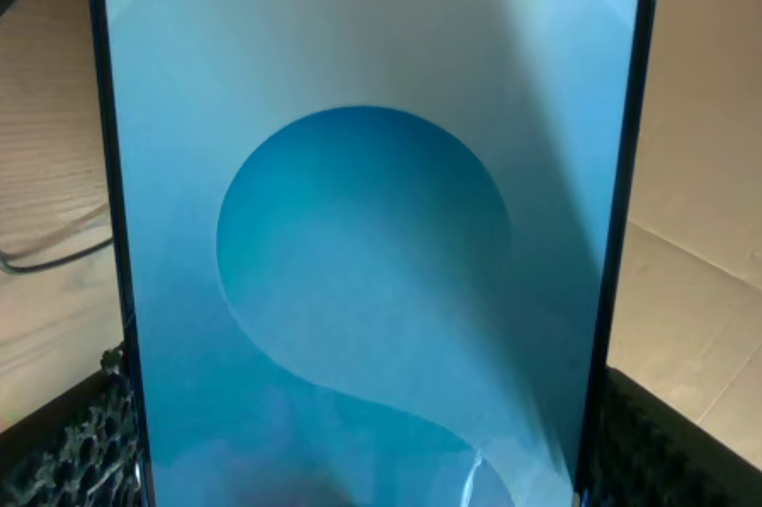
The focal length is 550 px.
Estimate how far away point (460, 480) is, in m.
0.092
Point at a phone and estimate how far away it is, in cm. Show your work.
Pixel: (373, 50)
Endpoints: (111, 201), (626, 201)
Apparent size = 626 − 111 = 515 px
Physical size ≈ 7.6 cm
Depth = focal length × physical size ÷ apparent size = 550 × 7.6 ÷ 515 = 8.1 cm
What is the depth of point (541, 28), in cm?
7.5
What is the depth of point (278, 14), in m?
0.075
